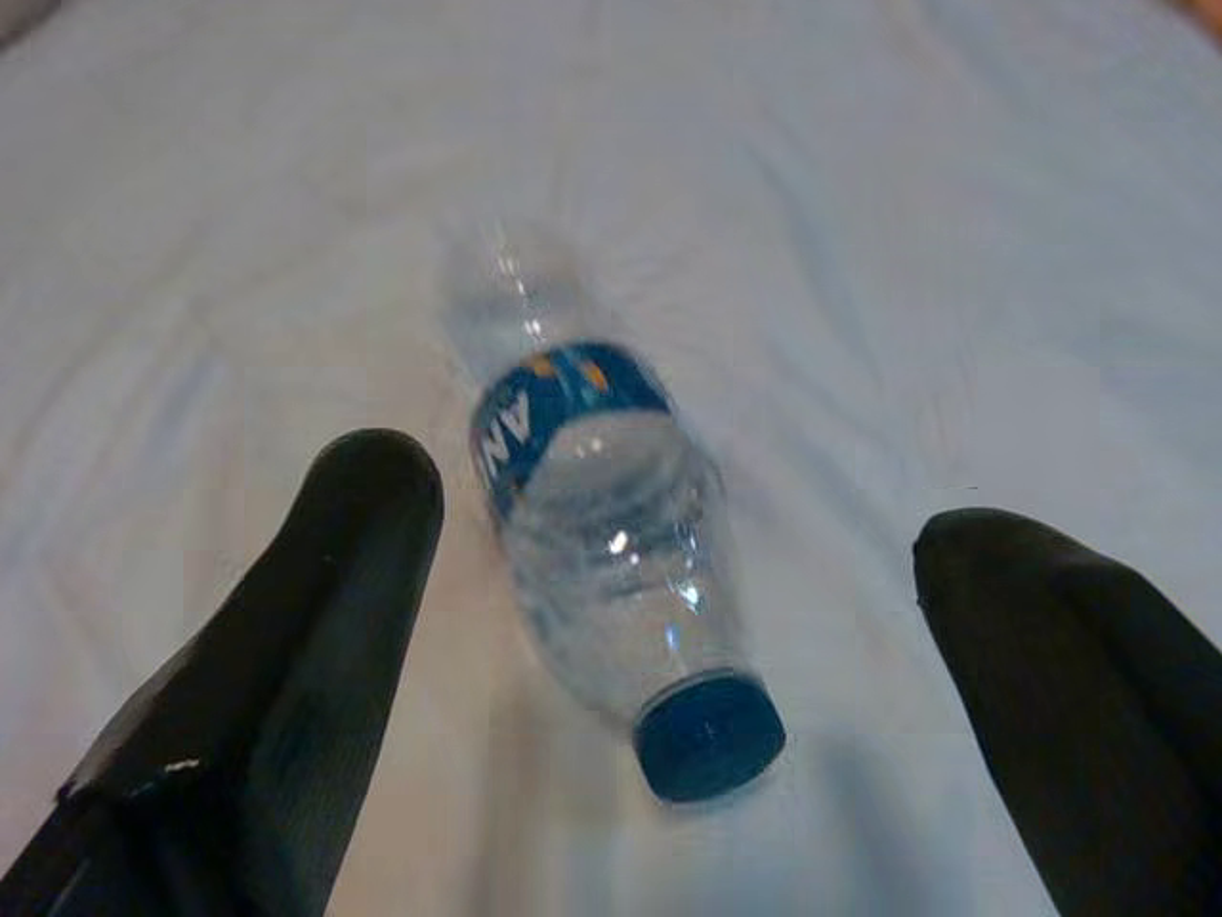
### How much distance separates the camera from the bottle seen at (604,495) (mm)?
197

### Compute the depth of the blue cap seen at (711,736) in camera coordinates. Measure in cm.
16.7

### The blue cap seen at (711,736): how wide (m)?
0.032

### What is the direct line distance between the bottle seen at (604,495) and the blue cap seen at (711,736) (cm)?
6.3

